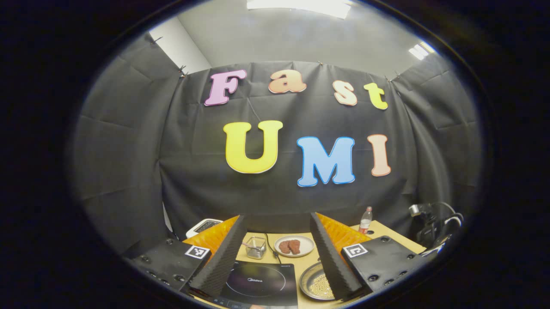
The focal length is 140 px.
Of the two, the spot at pixel 294,159 and the spot at pixel 362,66, which is closest to the camera? spot at pixel 294,159
Determine whether the spot at pixel 223,73 or the spot at pixel 261,213 is closer to the camera. spot at pixel 261,213
What's the depth of the spot at pixel 179,122 in this frame, in cm? 83.8
I want to know how far the spot at pixel 181,85 is from the camera. Answer in cm. 87.8
I'm checking: the spot at pixel 189,175 further than 140 cm from the camera? No
Work out how far the spot at pixel 181,85 is from the spot at pixel 189,175. Answer in cm. 93.7
